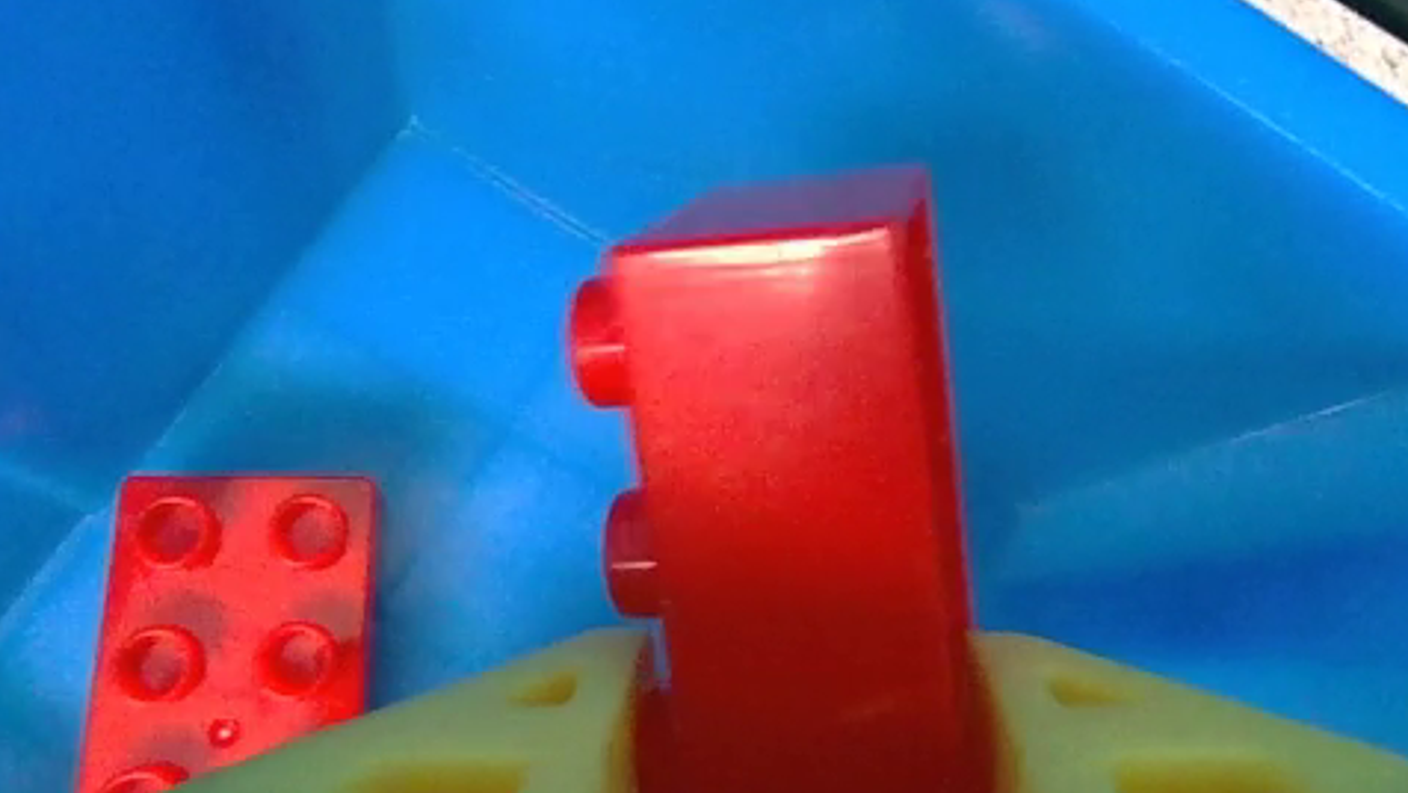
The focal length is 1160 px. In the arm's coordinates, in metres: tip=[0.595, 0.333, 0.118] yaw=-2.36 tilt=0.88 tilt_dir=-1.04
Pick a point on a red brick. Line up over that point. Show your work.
Red brick: at (791, 457)
Going straight down, the gripper lands at: (811, 687)
Gap right in the image ≈ -0.007 m
Gap up in the image ≈ 0.014 m
Image right, in the arm's axes = (cos(yaw), sin(yaw)) = (cos(-2.36), sin(-2.36)) = (-0.710, -0.704)
Image up, in the arm's axes = (-sin(yaw), cos(yaw)) = (0.704, -0.710)
Move = gap right * image right + gap up * image up = -0.007 * (-0.710, -0.704) + 0.014 * (0.704, -0.710) = (0.015, -0.005) m
Goal = tip + move = (0.595, 0.333) + (0.015, -0.005) = (0.610, 0.328) m
Distance to move = sqrt(0.015^2 + (-0.005)^2) = 0.016 m
Lined up to begin with (within 0.02 m)? 0.016 < 0.02, so yes
